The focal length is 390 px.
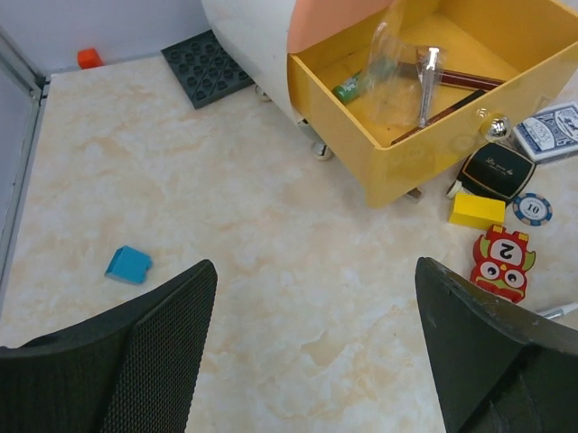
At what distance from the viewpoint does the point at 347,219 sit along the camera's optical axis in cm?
42.6

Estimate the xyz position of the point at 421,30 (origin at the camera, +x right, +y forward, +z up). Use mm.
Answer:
(143, 411, 202)

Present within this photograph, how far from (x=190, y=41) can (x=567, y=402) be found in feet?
2.077

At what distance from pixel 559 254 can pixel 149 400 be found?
419 millimetres

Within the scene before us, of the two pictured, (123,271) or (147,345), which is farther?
(123,271)

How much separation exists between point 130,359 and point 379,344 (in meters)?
0.315

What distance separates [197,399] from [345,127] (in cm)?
27.4

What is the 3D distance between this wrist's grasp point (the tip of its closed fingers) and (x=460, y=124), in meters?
0.192

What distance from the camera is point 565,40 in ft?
1.022

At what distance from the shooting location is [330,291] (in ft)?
1.281

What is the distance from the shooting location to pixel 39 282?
1.433 ft

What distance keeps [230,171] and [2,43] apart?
0.391 m

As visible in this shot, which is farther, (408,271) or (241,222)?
(241,222)

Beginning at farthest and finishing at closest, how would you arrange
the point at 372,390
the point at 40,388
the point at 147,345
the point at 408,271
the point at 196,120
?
the point at 196,120
the point at 408,271
the point at 372,390
the point at 147,345
the point at 40,388

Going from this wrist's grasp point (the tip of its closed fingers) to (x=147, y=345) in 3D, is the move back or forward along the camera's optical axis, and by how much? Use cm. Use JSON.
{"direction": "back", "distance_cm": 5.8}

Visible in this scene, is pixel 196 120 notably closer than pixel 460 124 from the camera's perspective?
No

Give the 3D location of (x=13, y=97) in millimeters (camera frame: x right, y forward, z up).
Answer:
(-407, 602, 176)

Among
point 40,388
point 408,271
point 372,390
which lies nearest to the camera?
point 40,388

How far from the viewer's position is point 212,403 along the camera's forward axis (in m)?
0.356

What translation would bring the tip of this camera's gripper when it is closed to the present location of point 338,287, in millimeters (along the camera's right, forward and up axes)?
(40, 243, -52)

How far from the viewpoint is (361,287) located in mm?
388

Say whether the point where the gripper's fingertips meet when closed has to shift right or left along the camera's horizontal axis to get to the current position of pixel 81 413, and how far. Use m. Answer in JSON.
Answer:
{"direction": "left", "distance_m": 0.045}

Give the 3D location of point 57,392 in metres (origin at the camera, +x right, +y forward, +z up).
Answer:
(-0.035, 0.061, -0.027)

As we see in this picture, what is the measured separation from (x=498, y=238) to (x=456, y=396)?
1.042 feet

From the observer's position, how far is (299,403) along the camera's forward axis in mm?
346

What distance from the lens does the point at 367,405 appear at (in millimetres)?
338

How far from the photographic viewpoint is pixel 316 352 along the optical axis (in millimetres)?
365
